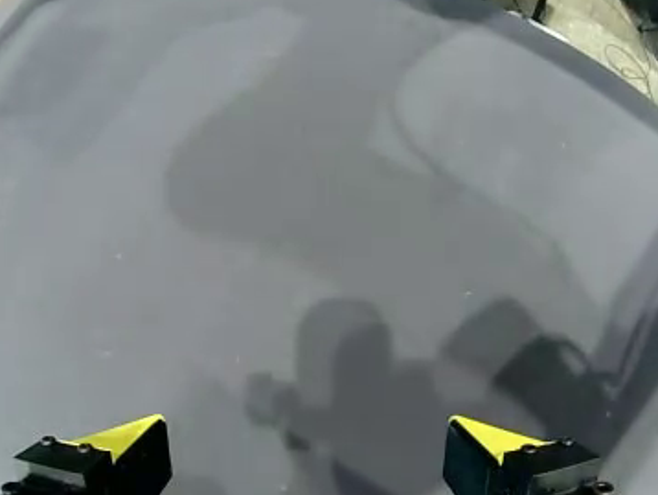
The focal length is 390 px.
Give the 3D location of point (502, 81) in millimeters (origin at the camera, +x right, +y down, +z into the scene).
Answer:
(174, -167, 337)

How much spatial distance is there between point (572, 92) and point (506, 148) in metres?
0.125

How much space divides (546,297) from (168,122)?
1.260ft

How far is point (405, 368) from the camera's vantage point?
10.76 inches

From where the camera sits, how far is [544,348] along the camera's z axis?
0.266m

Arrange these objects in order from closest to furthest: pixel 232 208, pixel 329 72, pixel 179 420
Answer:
1. pixel 179 420
2. pixel 232 208
3. pixel 329 72

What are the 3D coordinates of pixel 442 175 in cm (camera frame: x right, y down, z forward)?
(9.5, -6.1, 31.3)

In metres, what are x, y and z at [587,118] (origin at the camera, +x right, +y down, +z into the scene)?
(0.265, -0.136, 0.319)

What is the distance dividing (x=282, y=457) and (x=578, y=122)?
16.06 inches

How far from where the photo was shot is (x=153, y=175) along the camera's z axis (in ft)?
1.116

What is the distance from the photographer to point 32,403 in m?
0.286

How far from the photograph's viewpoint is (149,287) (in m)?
0.308

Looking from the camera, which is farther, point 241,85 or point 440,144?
point 241,85

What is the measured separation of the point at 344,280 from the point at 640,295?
0.274 meters

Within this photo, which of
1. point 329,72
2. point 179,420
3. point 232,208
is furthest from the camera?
point 329,72

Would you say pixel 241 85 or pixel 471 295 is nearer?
pixel 471 295

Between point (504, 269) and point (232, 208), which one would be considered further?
point (232, 208)

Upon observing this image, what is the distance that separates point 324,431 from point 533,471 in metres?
0.227

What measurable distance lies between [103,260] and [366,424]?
273 millimetres

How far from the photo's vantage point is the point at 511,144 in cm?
31.7

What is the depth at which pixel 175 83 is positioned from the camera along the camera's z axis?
372 mm

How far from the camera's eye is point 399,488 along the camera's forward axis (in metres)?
0.247

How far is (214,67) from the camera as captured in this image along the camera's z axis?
1.219ft
